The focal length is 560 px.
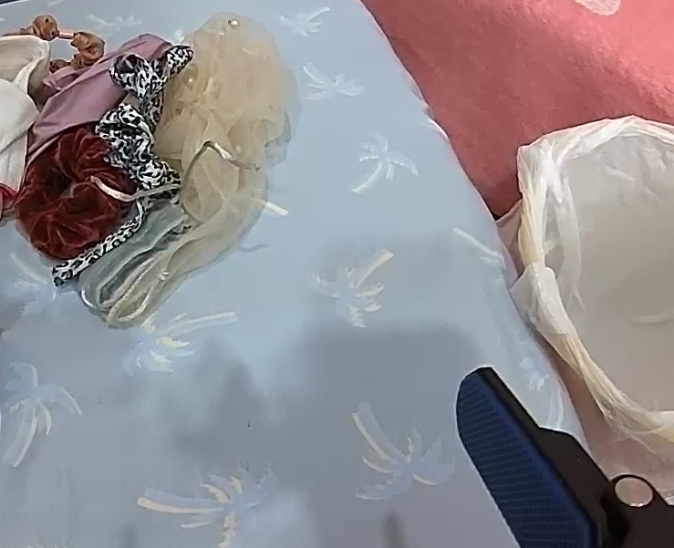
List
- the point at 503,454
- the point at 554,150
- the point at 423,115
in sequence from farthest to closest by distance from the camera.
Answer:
1. the point at 423,115
2. the point at 554,150
3. the point at 503,454

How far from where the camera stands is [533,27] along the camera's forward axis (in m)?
0.431

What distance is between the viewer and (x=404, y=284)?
0.293 m

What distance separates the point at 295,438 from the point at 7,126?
0.752ft

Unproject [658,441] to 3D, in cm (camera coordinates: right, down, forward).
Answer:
(16.4, 8.6, 23.9)

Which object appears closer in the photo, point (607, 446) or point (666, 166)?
point (607, 446)

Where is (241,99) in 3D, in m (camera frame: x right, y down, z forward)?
(-0.050, -0.093, 0.285)

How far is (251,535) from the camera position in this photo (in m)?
0.217

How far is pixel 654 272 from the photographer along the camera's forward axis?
1.463ft

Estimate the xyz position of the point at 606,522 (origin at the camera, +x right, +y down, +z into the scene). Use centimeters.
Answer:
(4.4, 3.9, 7.5)

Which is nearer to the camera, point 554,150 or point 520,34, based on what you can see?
point 554,150

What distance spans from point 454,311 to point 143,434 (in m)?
0.163

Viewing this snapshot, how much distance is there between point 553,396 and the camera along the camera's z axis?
0.866 ft

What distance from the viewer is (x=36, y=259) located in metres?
0.280

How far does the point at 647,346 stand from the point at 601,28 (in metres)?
0.282

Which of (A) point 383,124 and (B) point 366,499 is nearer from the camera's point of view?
(B) point 366,499

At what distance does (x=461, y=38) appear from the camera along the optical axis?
0.490 m

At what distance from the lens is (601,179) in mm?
401

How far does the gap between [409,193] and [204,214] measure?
125 millimetres

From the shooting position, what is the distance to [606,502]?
7.7cm

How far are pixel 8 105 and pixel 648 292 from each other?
52.3cm

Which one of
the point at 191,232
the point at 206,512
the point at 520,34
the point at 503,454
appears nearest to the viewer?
the point at 503,454

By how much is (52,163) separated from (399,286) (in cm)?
20.6
